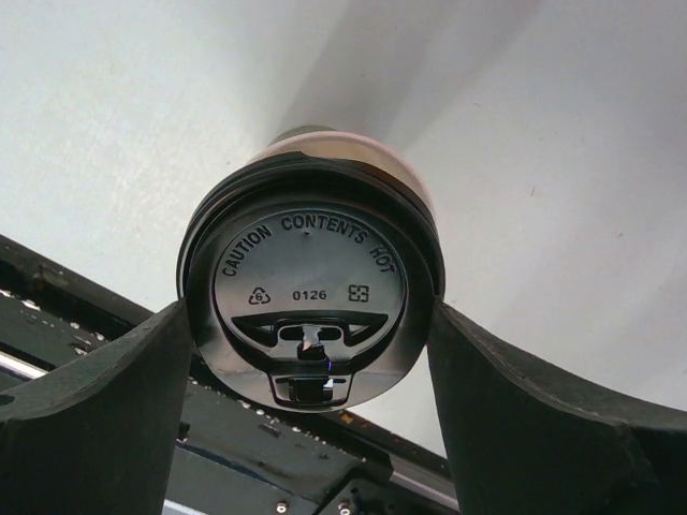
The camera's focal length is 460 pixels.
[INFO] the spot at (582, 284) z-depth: 34.4 cm
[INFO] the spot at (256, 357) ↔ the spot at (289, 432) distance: 23.9 cm
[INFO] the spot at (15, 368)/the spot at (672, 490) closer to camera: The spot at (672, 490)
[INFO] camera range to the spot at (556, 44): 27.3 cm
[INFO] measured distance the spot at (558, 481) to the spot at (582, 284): 30.7 cm
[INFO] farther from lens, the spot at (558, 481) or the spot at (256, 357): The spot at (256, 357)
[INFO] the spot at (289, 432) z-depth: 36.6 cm
